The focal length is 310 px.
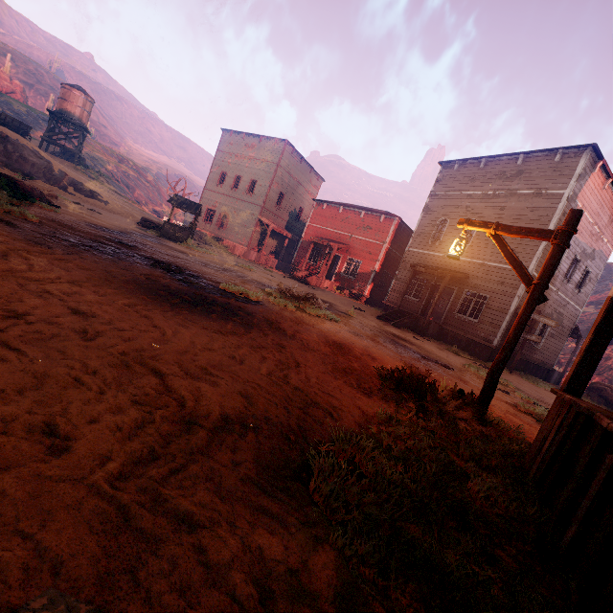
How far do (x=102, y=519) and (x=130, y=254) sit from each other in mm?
7395

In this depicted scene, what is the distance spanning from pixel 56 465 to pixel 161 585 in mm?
728

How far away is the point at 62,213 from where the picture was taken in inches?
391

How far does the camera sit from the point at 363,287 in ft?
76.5

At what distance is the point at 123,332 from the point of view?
2916 millimetres

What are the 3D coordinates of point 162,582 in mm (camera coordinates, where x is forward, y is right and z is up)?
(1088, -512, -981)

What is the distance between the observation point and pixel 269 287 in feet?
36.7

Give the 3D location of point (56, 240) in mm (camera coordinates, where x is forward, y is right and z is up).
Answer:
(5754, -4684, 1232)

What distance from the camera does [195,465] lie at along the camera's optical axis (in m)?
1.68

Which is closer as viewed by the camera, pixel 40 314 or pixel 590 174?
pixel 40 314

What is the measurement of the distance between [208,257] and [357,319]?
7499mm

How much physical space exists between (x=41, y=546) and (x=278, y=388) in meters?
2.17

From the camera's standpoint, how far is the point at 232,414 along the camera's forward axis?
230 cm

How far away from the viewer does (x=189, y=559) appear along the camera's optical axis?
120 cm

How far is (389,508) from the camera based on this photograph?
1.86m

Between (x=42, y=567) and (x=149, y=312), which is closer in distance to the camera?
(x=42, y=567)

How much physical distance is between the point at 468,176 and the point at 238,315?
63.4ft

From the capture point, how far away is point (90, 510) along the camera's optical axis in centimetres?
123

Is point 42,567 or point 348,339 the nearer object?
point 42,567

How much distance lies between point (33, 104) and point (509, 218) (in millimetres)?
80411

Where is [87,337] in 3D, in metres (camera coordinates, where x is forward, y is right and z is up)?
(2.62, -1.87, -0.27)

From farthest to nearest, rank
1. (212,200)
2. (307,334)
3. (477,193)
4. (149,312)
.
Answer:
(212,200) > (477,193) > (307,334) > (149,312)

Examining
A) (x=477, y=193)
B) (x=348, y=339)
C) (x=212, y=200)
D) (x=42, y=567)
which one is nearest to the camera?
(x=42, y=567)
